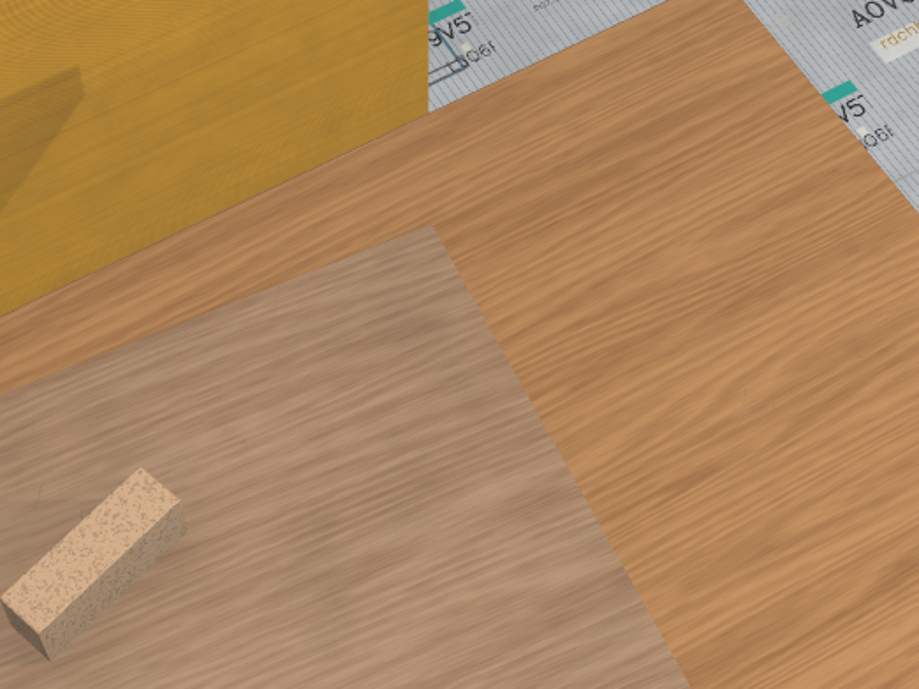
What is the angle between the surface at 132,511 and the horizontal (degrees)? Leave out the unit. 0
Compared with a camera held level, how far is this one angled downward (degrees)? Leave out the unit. 60
